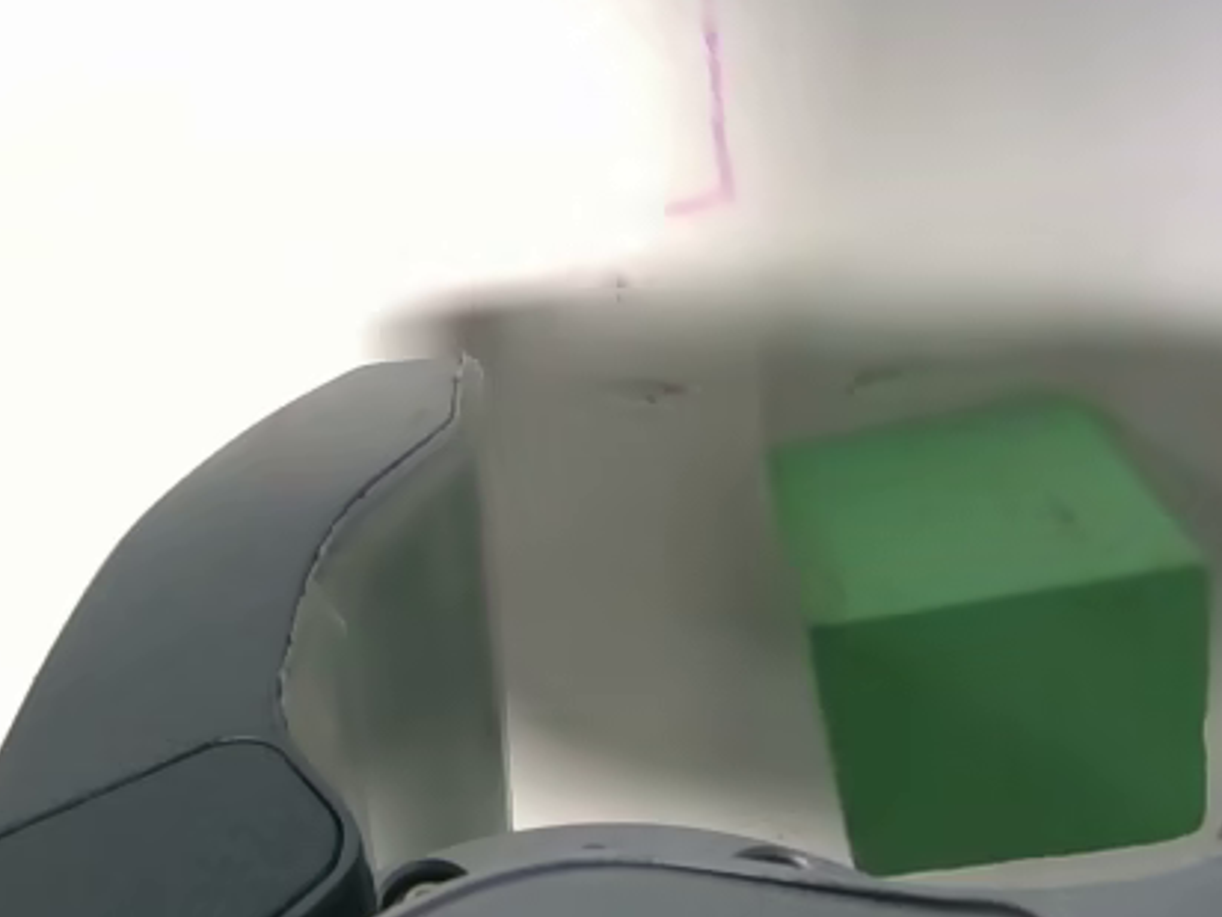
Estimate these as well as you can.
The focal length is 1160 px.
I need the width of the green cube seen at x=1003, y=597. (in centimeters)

around 3.7 cm

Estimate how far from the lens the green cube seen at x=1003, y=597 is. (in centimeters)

around 11.1 cm

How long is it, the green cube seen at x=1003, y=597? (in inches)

around 2.1 in

